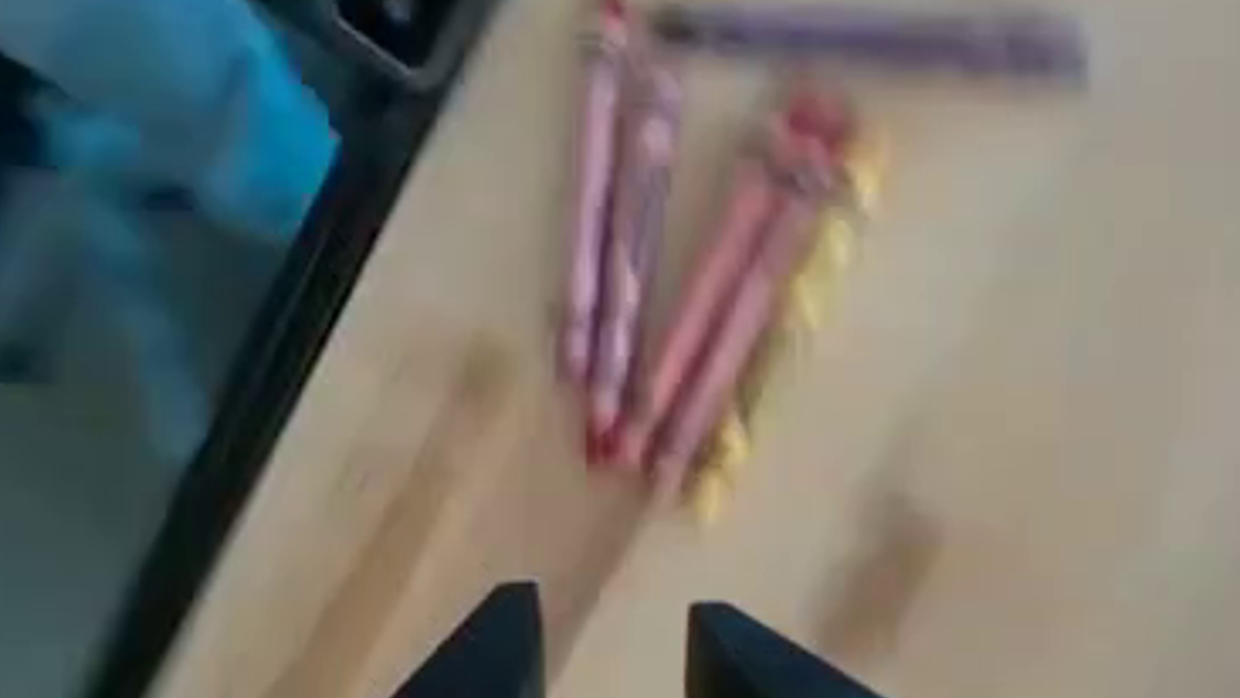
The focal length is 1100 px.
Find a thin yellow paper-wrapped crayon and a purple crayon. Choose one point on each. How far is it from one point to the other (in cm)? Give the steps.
Thin yellow paper-wrapped crayon: at (801, 313), depth ≈ 23.5 cm
Purple crayon: at (1011, 42), depth ≈ 22.2 cm
Difference across the image ≈ 6.7 cm
Depth difference = 23.5 - 22.2 = 1.3 cm
Straight-line distance = sqrt(difference across the image^2 + depth difference^2) = sqrt(6.7^2 + 1.3^2) = 6.8 cm
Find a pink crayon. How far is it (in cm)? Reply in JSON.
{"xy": [611, 15], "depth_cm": 25.5}
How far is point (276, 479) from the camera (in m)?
0.283
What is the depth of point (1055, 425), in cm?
21.6
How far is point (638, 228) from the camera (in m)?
0.249
